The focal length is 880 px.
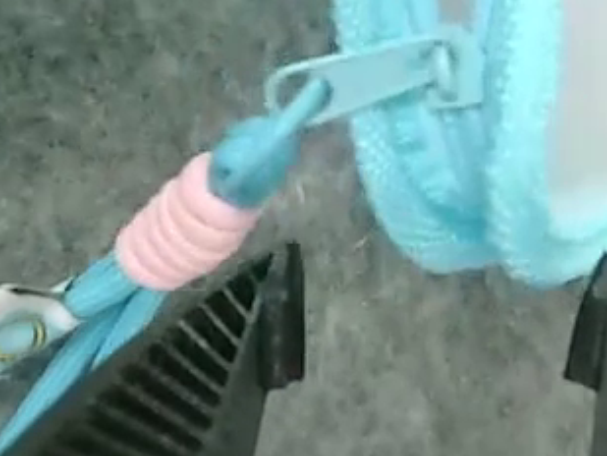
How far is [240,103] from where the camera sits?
204mm

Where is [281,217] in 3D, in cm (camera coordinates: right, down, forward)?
(-0.5, -0.3, 20.7)

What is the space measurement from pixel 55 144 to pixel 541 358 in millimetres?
129

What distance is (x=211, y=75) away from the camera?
20.2 centimetres

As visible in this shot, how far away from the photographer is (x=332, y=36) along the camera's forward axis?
212 mm

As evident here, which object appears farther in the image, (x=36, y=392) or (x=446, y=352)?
(x=446, y=352)

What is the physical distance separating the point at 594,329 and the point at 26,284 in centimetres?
11.9

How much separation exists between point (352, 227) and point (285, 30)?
4.9cm

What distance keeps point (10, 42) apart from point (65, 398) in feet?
0.362

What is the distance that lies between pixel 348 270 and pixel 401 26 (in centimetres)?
6.2

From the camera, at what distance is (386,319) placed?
0.215 meters

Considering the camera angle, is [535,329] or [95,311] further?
[535,329]

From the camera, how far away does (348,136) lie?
0.695ft

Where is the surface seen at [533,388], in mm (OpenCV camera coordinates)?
(58, 41, 227)

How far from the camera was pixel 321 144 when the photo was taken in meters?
0.210

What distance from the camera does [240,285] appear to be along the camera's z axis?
4.98 inches

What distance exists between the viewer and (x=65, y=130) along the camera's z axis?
192mm

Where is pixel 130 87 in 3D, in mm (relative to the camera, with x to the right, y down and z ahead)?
(-38, -31, 197)

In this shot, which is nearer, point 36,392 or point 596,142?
point 36,392

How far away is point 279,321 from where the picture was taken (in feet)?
0.412
